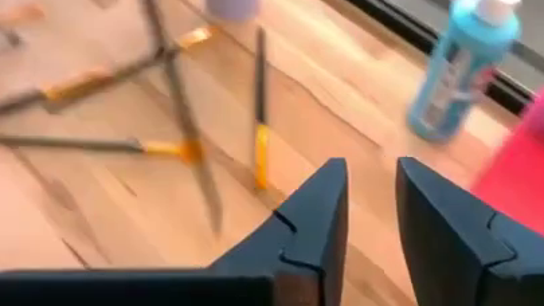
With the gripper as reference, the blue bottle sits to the right.
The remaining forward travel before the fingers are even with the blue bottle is 20.6 cm.
